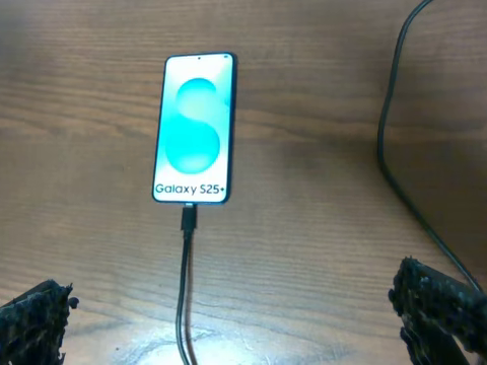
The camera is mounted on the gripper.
### how far is the hand from the phone located at x=192, y=180 at the finger tips
Approx. 22.7 cm

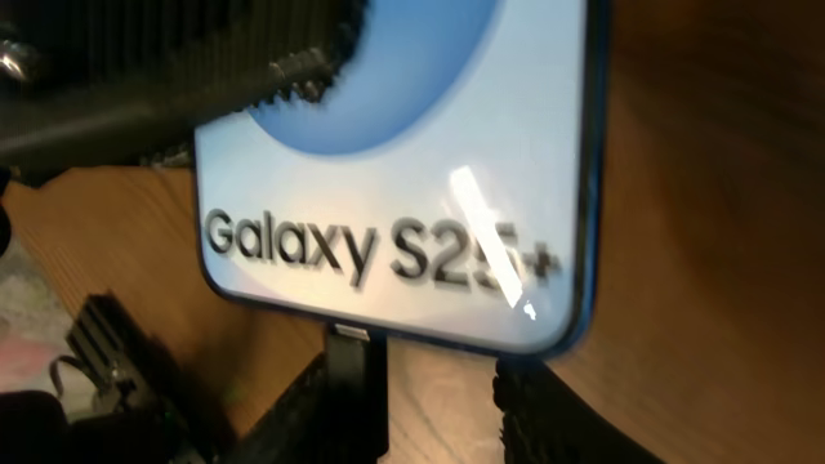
### how far is the hand from the phone located at x=400, y=197 at the finger tips
Approx. 5.2 cm

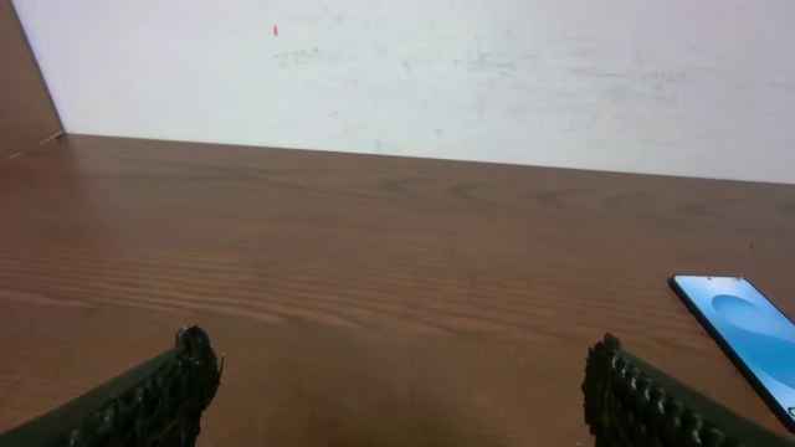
### how far is the hand from the phone located at x=749, y=328 at the finger tips
Approx. 38.0 cm

